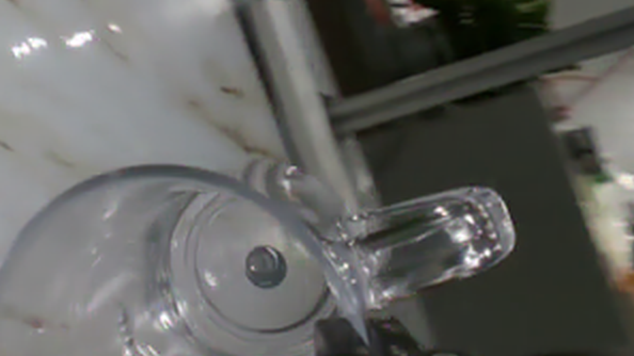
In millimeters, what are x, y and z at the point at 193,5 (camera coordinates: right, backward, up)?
(-99, -764, 139)

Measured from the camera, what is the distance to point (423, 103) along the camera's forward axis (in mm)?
939

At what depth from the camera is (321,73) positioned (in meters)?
1.077

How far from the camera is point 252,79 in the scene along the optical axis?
843mm

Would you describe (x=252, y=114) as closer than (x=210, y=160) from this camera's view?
No

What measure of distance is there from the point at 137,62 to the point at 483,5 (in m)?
1.711

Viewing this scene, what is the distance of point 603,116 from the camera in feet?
11.053

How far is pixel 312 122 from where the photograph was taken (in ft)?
2.886

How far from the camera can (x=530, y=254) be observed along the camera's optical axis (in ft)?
6.622

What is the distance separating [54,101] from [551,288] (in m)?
1.620

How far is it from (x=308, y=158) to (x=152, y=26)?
0.237m

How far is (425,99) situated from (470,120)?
45.38 inches

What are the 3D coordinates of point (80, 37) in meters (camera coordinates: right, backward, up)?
(-0.143, -0.571, 0.085)

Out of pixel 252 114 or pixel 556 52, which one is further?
pixel 556 52

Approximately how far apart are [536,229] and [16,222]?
166.3 centimetres

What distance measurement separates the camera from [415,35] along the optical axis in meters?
2.325

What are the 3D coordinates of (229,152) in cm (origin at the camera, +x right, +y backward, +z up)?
(-6.7, -74.3, 2.0)

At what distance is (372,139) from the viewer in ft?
7.077

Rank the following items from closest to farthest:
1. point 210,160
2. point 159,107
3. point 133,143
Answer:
point 133,143
point 159,107
point 210,160

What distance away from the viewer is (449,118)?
6.865ft

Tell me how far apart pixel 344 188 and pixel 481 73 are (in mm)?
167

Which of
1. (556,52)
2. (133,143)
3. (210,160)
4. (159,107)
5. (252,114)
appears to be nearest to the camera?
(133,143)
